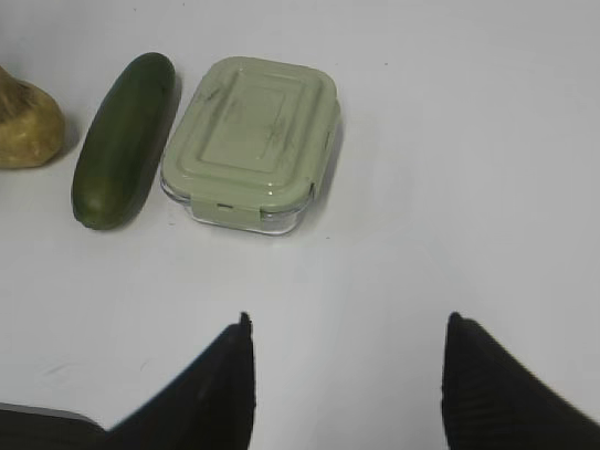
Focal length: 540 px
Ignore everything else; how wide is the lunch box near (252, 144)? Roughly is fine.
11 centimetres
